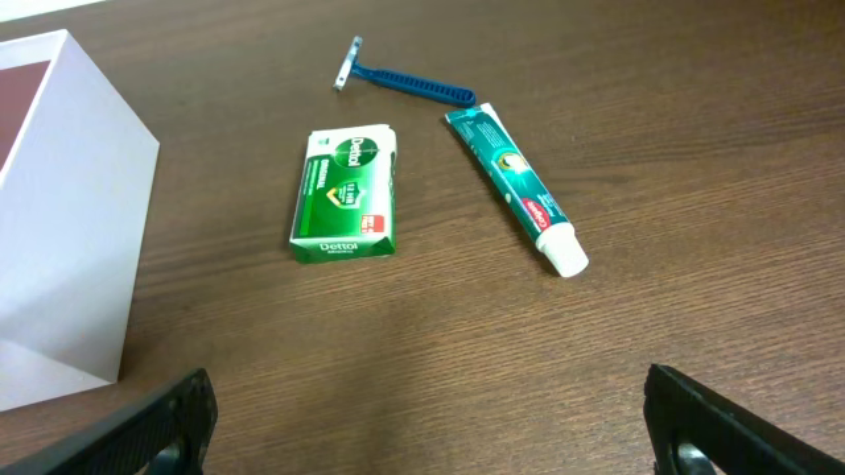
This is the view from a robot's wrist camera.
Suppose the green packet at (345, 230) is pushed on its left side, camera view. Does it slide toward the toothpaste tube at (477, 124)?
yes
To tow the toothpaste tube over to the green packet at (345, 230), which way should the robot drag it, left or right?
left
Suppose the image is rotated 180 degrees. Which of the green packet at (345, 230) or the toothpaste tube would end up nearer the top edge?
the green packet
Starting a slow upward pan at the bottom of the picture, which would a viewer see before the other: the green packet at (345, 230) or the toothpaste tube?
the green packet
